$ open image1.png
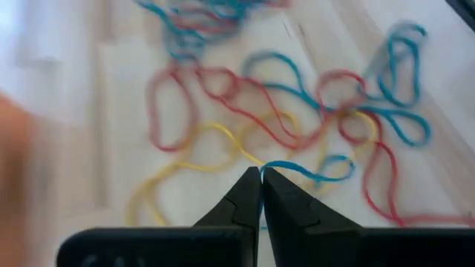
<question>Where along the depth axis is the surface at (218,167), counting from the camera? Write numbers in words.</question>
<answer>seventeen centimetres</answer>
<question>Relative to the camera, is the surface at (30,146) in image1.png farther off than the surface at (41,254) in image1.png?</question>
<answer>yes</answer>
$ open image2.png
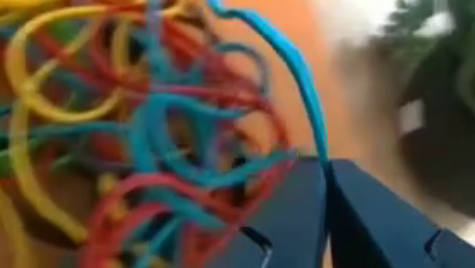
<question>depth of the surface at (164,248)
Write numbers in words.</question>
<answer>fifteen centimetres</answer>
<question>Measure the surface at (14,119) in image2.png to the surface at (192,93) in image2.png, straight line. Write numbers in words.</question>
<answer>five centimetres</answer>
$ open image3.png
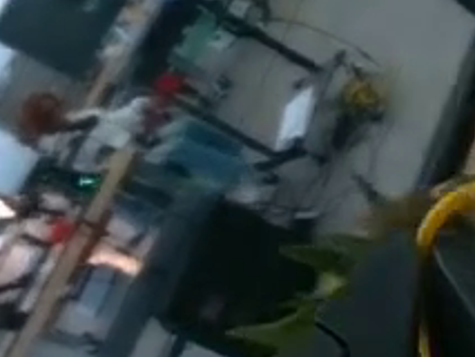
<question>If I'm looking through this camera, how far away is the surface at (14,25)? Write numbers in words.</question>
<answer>three hundred seventeen centimetres</answer>
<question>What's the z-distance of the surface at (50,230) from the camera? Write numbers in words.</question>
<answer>three hundred nineteen centimetres</answer>
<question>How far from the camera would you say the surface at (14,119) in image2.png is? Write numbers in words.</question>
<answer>fifteen centimetres</answer>
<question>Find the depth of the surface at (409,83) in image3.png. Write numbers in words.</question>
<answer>two hundred seventy-one centimetres</answer>
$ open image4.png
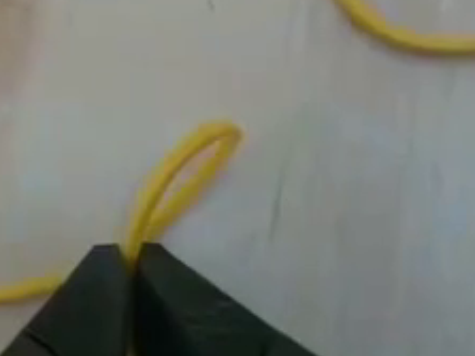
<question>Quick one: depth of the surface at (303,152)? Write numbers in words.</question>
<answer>eleven centimetres</answer>
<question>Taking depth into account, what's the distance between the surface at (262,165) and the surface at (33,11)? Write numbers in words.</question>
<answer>four centimetres</answer>
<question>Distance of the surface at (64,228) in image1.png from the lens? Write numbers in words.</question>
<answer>seventeen centimetres</answer>
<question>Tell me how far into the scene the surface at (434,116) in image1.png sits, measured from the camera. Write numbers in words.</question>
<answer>eighteen centimetres</answer>
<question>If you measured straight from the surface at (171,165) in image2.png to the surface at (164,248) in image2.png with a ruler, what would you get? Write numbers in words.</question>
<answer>two centimetres</answer>
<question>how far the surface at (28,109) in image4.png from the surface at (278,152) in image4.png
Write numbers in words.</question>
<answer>four centimetres</answer>
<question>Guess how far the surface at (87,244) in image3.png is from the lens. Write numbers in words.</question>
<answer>three hundred four centimetres</answer>
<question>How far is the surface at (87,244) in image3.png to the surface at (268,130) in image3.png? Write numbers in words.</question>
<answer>one hundred nineteen centimetres</answer>
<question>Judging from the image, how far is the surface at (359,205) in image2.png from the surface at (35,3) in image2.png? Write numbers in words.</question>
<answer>eleven centimetres</answer>
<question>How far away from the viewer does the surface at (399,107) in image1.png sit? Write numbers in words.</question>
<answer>eighteen centimetres</answer>
